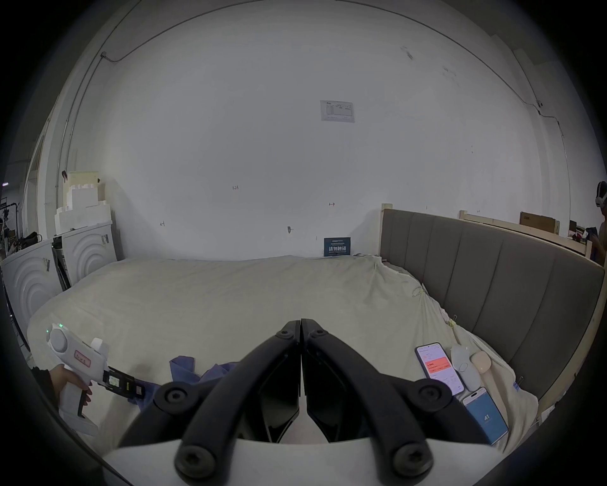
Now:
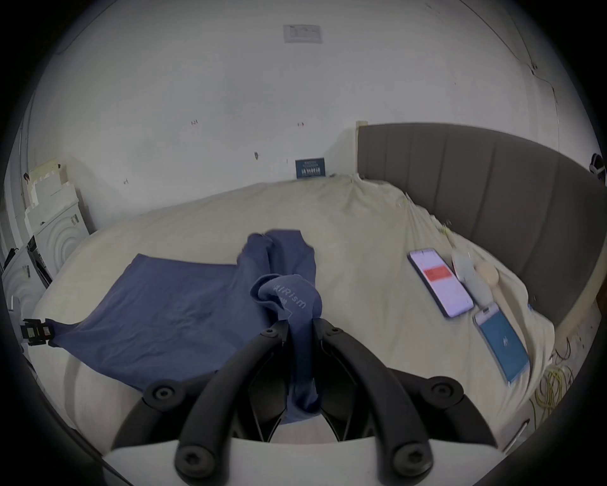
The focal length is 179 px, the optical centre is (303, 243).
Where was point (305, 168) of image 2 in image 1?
[333, 246]
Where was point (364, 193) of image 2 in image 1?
[384, 281]
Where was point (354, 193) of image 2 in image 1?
[376, 280]
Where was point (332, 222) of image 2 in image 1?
[354, 313]
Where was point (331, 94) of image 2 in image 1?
[360, 175]
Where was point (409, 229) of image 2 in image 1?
[420, 323]
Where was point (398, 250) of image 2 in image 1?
[408, 344]
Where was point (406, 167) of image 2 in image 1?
[424, 258]
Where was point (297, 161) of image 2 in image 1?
[325, 239]
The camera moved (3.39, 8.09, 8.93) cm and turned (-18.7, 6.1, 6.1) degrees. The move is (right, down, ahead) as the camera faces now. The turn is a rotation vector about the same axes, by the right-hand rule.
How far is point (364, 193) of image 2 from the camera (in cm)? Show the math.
In image 1: (384, 281)
Lens distortion: too large to triangulate
Depth by eye: about 64.9 cm
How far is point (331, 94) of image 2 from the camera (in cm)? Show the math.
In image 1: (360, 175)
Lens distortion: too large to triangulate
Depth by eye: about 80.1 cm
